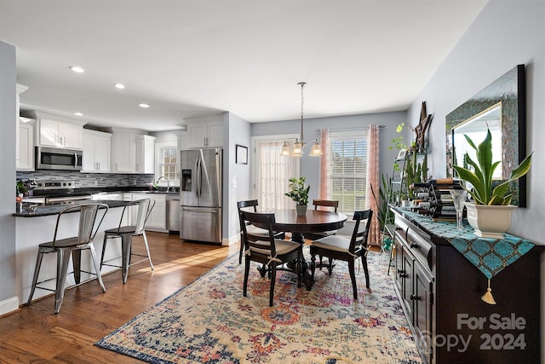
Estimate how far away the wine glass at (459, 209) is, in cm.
160.7
